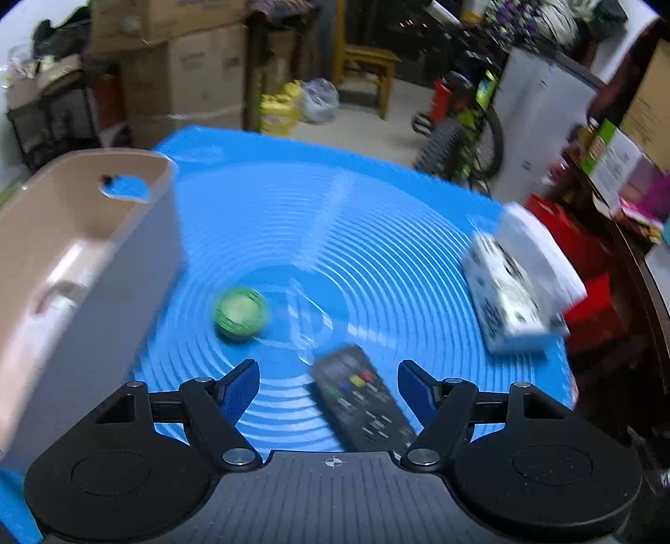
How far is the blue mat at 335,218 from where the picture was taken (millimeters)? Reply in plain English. The blue mat at 335,218 is at a depth of 389 mm.
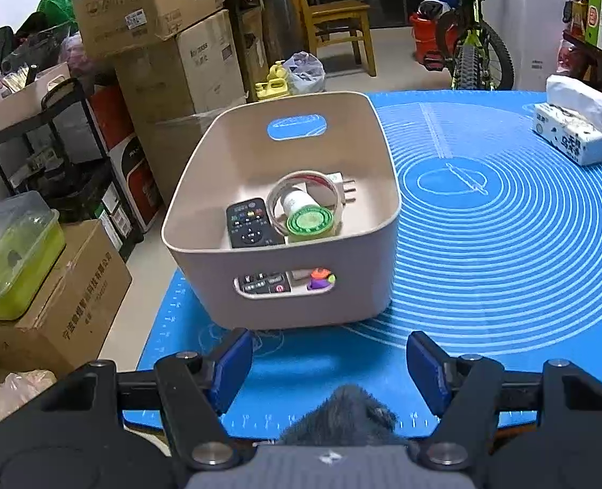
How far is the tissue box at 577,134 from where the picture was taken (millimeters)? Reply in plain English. The tissue box at 577,134 is at a depth of 468 mm.
